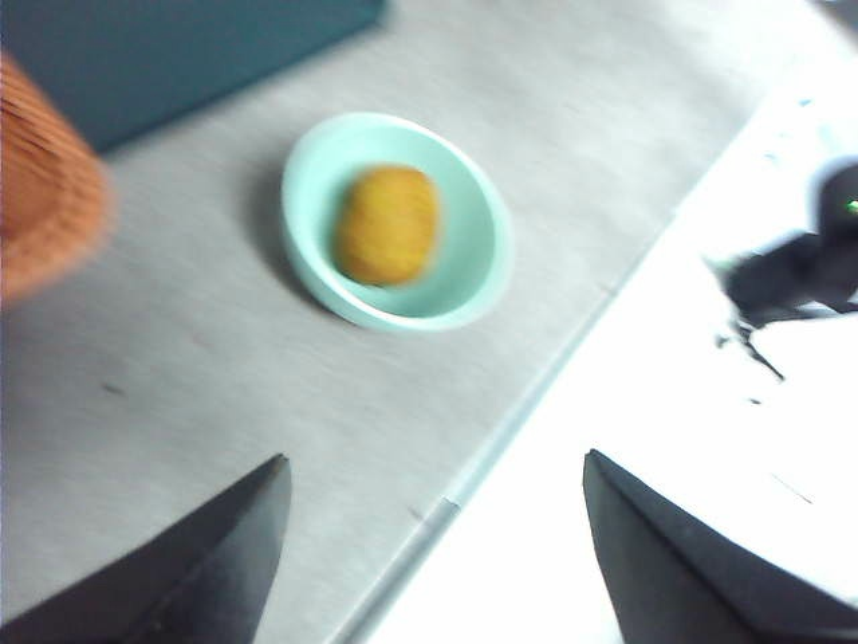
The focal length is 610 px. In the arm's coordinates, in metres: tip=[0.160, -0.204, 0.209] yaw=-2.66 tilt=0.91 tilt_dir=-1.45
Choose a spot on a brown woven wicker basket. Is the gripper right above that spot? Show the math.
Brown woven wicker basket: at (55, 191)
Going straight down, the gripper lands at: (270, 561)
Offset right in the image ≈ -0.110 m
Offset up in the image ≈ 0.123 m
Image right, in the arm's axes = (cos(yaw), sin(yaw)) = (cos(-2.66), sin(-2.66)) = (-0.886, -0.463)
Image up, in the arm's axes = (-sin(yaw), cos(yaw)) = (0.463, -0.886)
Move = offset right × image right + offset up × image up = -0.110 × (-0.886, -0.463) + 0.123 × (0.463, -0.886) = (0.154, -0.058) m
New position = tip + move = (0.160, -0.204) + (0.154, -0.058) = (0.314, -0.262) m
Distance to move = √(0.154² + (-0.058)²) = 0.165 m
Lined up (within 0.02 m)? 0.165 ≥ 0.02, so no
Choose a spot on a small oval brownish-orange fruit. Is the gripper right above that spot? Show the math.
Small oval brownish-orange fruit: at (389, 224)
Going straight down, the gripper lands at: (270, 561)
Offset right in the image ≈ 0.031 m
Offset up in the image ≈ 0.160 m
Image right, in the arm's axes = (cos(yaw), sin(yaw)) = (cos(-2.66), sin(-2.66)) = (-0.886, -0.463)
Image up, in the arm's axes = (-sin(yaw), cos(yaw)) = (0.463, -0.886)
Move = offset right × image right + offset up × image up = 0.031 × (-0.886, -0.463) + 0.160 × (0.463, -0.886) = (0.047, -0.156) m
New position = tip + move = (0.160, -0.204) + (0.047, -0.156) = (0.207, -0.360) m
Distance to move = √(0.047² + (-0.156)²) = 0.163 m
Lined up (within 0.02 m)? 0.163 ≥ 0.02, so no
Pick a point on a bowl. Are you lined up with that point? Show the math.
Bowl: at (465, 275)
Going straight down, the gripper lands at: (270, 561)
Offset right in the image ≈ 0.081 m
Offset up in the image ≈ 0.148 m
Image right, in the arm's axes = (cos(yaw), sin(yaw)) = (cos(-2.66), sin(-2.66)) = (-0.886, -0.463)
Image up, in the arm's axes = (-sin(yaw), cos(yaw)) = (0.463, -0.886)
Move = offset right × image right + offset up × image up = 0.081 × (-0.886, -0.463) + 0.148 × (0.463, -0.886) = (-0.003, -0.169) m
New position = tip + move = (0.160, -0.204) + (-0.003, -0.169) = (0.157, -0.373) m
Distance to move = √((-0.003)² + (-0.169)²) = 0.169 m
Lined up (within 0.02 m)? 0.169 ≥ 0.02, so no
